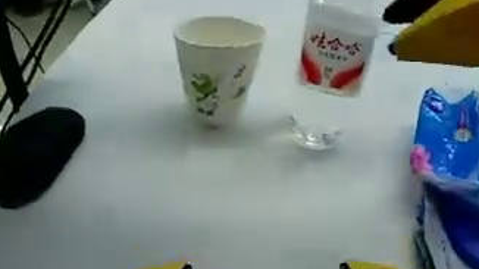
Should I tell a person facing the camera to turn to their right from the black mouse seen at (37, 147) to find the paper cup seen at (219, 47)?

No

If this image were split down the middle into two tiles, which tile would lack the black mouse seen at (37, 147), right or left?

Right

